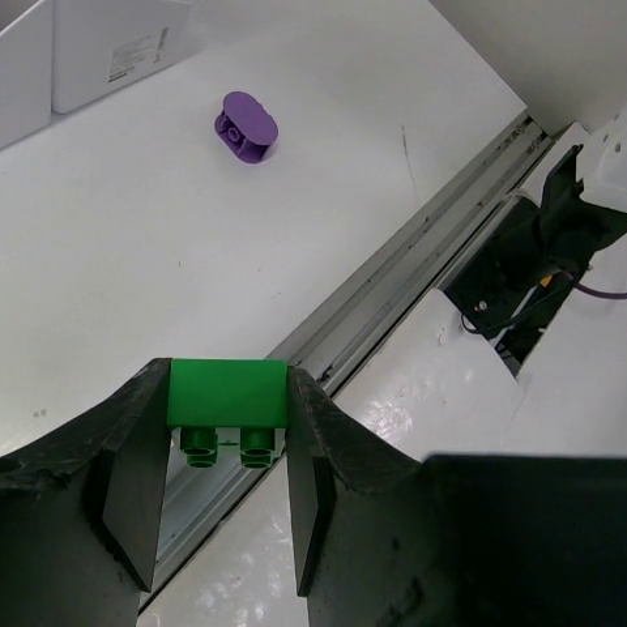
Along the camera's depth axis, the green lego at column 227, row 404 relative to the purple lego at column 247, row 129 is closer.
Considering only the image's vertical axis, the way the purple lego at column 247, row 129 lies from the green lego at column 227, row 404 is up.
